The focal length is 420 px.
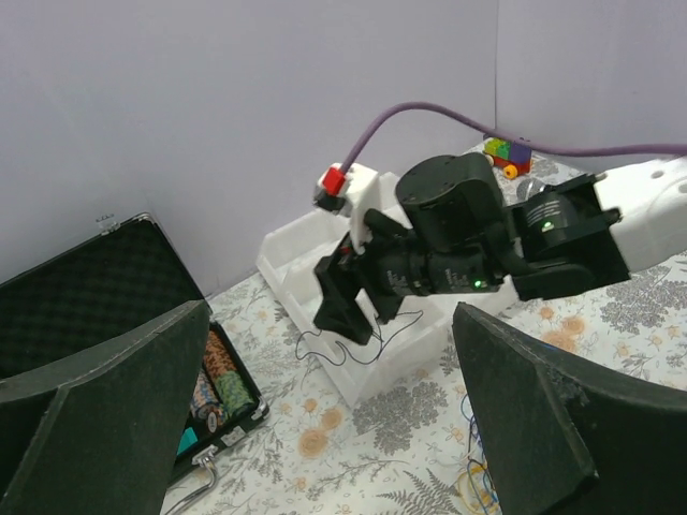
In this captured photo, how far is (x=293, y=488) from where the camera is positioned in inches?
20.63

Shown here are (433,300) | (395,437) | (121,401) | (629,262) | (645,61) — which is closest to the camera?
(121,401)

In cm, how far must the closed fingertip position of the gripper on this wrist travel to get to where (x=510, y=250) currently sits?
20.9

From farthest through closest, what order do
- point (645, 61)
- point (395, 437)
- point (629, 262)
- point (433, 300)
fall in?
1. point (645, 61)
2. point (433, 300)
3. point (395, 437)
4. point (629, 262)

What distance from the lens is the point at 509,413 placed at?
0.103m

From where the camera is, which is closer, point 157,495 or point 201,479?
point 157,495

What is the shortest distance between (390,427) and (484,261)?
1.049ft

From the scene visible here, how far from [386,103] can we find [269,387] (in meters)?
0.572

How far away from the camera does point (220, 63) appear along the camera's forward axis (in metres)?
0.631

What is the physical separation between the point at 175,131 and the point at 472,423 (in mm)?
594

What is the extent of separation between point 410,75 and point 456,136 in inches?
8.58

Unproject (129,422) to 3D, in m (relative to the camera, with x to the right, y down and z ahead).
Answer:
(-0.046, 0.036, 0.093)

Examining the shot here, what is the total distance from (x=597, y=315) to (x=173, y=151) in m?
0.683

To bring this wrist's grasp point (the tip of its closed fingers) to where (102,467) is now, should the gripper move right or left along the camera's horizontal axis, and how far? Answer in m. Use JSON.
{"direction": "left", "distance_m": 0.045}

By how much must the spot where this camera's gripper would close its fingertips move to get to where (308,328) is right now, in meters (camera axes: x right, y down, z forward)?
(-0.040, 0.086, 0.504)

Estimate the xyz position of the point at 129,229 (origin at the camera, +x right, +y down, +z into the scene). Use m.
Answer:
(-0.306, -0.048, 0.622)

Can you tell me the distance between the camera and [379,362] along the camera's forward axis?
0.540 meters

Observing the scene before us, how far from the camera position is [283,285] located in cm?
70.5

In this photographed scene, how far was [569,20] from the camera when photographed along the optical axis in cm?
75.9

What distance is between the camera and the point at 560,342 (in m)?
0.587

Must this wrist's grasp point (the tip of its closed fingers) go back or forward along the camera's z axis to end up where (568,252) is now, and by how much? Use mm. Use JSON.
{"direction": "forward", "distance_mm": 148}

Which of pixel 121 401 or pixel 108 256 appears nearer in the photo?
pixel 121 401

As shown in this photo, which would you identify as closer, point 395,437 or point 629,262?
point 629,262

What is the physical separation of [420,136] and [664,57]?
0.427 m

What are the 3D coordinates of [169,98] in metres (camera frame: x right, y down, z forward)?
(-0.245, -0.241, 0.616)

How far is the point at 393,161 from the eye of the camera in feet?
2.987

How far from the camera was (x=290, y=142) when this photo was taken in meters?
0.756
